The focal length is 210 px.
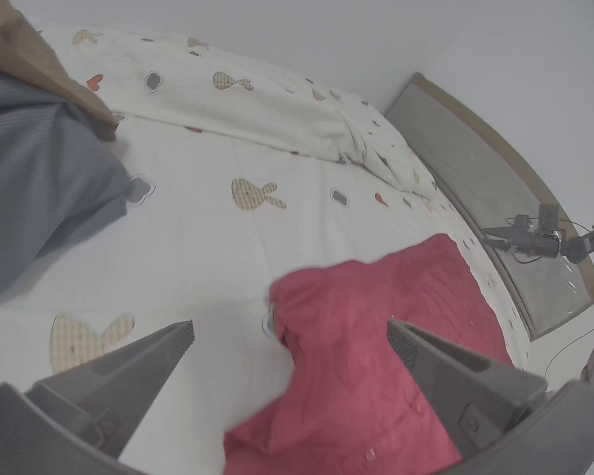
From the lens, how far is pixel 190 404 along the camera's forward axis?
0.126 m

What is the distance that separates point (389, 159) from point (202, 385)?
615mm

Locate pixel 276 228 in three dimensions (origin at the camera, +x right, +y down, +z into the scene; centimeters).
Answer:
(-2.7, -1.1, 27.3)

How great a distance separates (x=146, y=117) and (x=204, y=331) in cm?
36.2

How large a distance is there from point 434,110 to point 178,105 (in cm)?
122.2

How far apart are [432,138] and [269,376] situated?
1273 millimetres

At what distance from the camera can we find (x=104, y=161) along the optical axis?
14.4 cm

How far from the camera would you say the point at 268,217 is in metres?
0.278

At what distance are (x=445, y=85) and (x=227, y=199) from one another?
1422 mm

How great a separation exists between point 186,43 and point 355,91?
0.820 m

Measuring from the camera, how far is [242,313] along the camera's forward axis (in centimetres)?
19.1

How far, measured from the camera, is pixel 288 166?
0.377 metres

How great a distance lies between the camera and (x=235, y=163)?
1.026 feet

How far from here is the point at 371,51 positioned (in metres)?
0.725

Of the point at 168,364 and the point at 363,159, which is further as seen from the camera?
the point at 363,159

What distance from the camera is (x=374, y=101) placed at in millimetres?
1006

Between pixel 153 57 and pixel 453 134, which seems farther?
pixel 453 134

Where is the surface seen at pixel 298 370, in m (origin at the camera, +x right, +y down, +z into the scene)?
(0.003, 0.116, 0.164)

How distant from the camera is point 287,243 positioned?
0.877 ft

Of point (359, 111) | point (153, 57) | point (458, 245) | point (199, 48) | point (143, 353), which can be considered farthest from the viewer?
point (359, 111)

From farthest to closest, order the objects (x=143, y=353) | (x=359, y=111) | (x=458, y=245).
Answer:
(x=359, y=111)
(x=458, y=245)
(x=143, y=353)

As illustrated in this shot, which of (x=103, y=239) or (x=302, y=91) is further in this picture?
(x=302, y=91)

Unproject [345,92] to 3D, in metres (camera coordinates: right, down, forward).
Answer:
(0.245, -0.703, 0.857)
